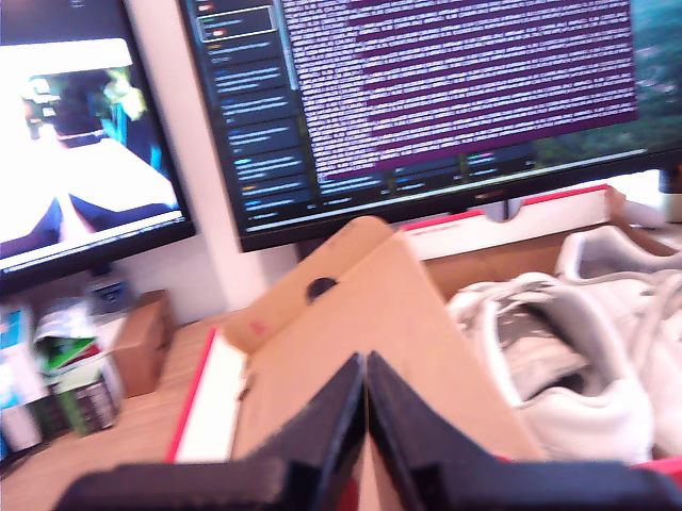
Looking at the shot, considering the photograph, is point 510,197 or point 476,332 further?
point 510,197

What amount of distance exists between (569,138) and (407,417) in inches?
19.52

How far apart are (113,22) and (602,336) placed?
49.2 cm

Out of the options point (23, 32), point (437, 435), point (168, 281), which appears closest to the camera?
point (437, 435)

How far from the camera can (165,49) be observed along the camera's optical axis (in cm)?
51.3

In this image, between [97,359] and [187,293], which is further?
[187,293]

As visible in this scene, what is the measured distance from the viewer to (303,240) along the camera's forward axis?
1.653 ft

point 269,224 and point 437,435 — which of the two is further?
point 269,224

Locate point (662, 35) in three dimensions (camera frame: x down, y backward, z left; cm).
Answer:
(-23.5, -49.1, -31.5)

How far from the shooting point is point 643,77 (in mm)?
501

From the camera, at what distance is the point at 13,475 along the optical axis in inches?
15.56

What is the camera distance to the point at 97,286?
555mm

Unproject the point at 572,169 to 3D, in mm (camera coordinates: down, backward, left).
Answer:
(-103, -518, -235)

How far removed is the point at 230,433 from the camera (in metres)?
0.34

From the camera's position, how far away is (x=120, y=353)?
1.521ft

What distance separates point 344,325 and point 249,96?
244 mm

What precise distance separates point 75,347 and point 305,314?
224 millimetres

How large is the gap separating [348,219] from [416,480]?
0.44 m

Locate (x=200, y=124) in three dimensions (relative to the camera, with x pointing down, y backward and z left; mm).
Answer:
(-159, -542, 171)

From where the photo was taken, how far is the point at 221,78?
452mm

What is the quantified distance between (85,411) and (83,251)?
0.15 meters

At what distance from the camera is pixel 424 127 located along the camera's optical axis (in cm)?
48.8

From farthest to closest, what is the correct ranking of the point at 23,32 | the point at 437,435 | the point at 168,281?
the point at 168,281 > the point at 23,32 > the point at 437,435
